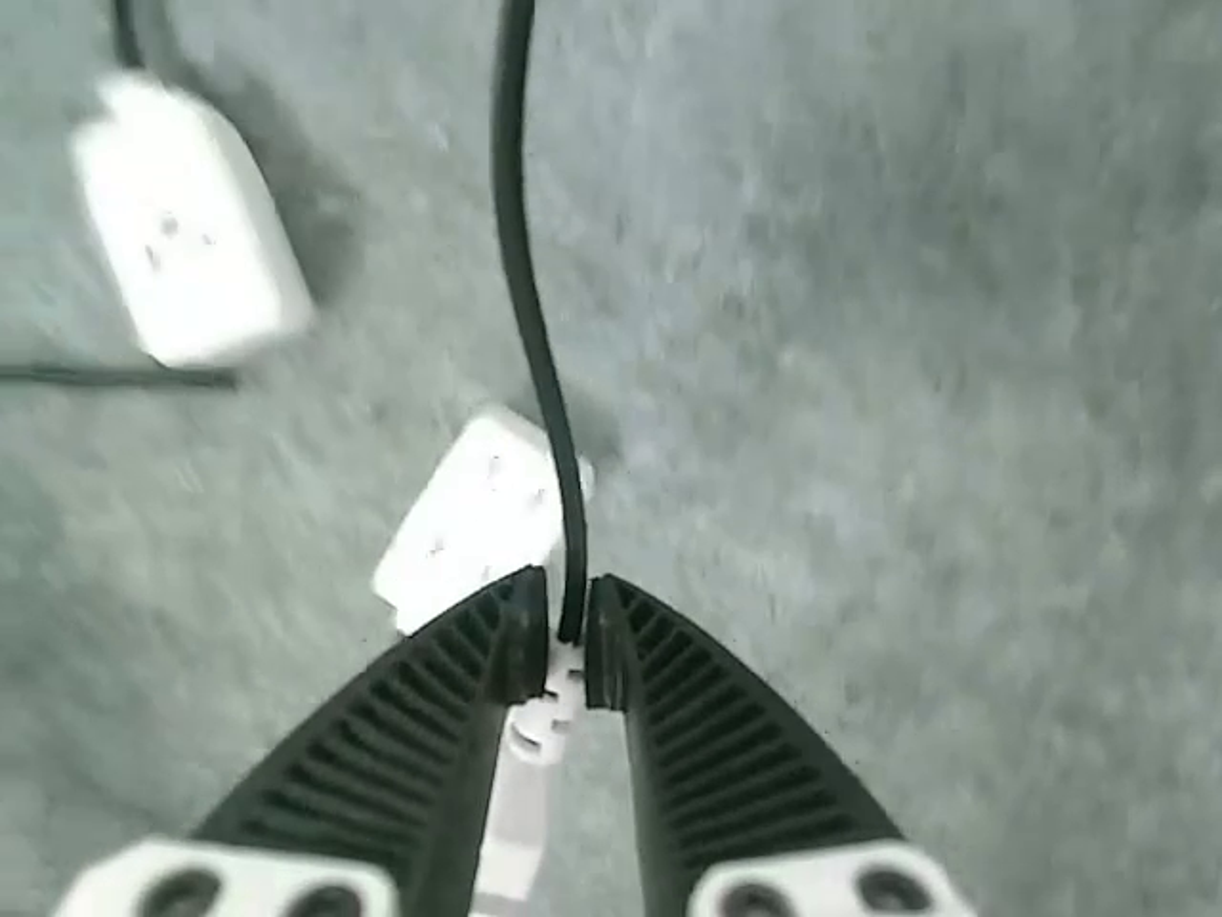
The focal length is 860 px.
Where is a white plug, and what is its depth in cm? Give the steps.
Pixel: (180, 205)
Endpoints: (101, 248), (264, 183)
Size in pixels = sqrt((264 - 101)**2 + (248 - 183)**2) = 175 px
Physical size ~ 3.4 cm
Distance from the camera = focal length * physical size / size in pixels = 860 * 3.4 / 175 = 16.7 cm
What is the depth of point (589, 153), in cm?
19.0
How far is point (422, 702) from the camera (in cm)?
10.0
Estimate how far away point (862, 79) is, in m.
0.18
